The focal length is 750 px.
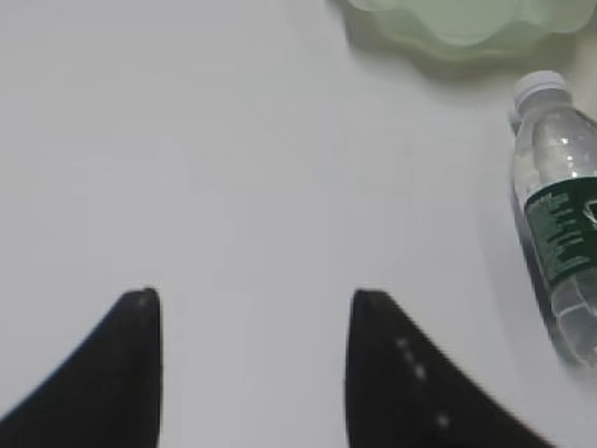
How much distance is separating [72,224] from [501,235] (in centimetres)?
24.9

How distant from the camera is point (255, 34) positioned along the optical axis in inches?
21.60

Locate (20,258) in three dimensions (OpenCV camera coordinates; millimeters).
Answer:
(-159, 20, 422)

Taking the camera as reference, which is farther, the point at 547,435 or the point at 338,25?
the point at 338,25

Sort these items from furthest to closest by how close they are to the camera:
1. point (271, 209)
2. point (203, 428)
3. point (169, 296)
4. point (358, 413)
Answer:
point (271, 209) > point (169, 296) > point (203, 428) > point (358, 413)

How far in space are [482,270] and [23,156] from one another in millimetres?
288

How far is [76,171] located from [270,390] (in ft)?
0.616

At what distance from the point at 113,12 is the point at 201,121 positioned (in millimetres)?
142

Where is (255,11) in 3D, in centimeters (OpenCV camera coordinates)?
(-3.3, -16.4, 56.5)

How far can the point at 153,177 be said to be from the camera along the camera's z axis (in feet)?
1.514

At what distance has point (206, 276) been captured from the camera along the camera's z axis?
419 mm

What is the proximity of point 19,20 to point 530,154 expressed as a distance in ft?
1.258

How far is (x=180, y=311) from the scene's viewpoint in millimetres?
405

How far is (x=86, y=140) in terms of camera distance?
47.8 cm

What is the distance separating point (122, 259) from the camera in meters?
0.424

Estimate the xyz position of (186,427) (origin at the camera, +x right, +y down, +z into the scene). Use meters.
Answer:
(-0.054, 0.096, 0.368)

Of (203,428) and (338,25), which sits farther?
(338,25)

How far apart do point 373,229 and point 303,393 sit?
10.9 centimetres

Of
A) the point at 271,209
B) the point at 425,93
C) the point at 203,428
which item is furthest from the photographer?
the point at 425,93

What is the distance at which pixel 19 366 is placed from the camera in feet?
1.258

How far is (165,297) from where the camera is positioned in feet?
1.346

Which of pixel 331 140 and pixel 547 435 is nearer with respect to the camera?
pixel 547 435

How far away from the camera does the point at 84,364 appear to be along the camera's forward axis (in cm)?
9.3
